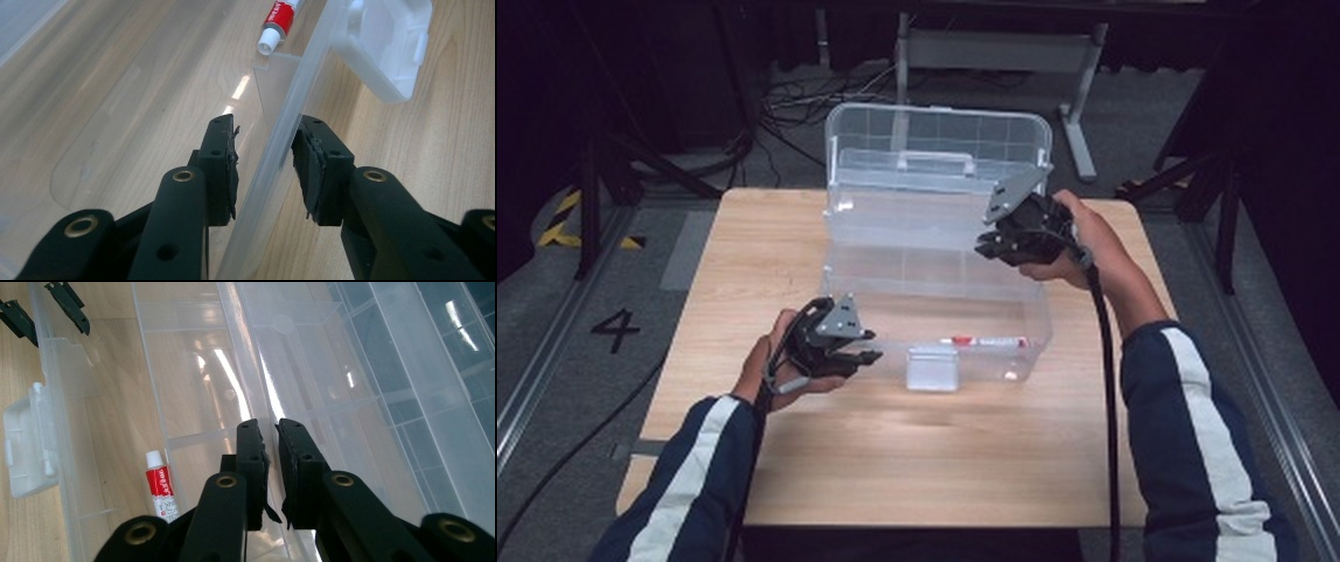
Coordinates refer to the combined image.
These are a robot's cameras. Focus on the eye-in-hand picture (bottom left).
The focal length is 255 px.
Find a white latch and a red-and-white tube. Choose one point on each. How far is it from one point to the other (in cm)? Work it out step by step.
White latch: pixel (27, 444), depth ≈ 18.7 cm
Red-and-white tube: pixel (160, 484), depth ≈ 24.2 cm
Gap in the image plane ≈ 9.1 cm
Depth gap = 24.2 − 18.7 = 5.5 cm
Straight-line distance = √(gap in the image plane² + depth gap²) = √(9.1² + 5.5²) = 10.6 cm
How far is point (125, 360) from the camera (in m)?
0.288
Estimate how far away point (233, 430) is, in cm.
30.6
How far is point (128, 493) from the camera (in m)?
0.250
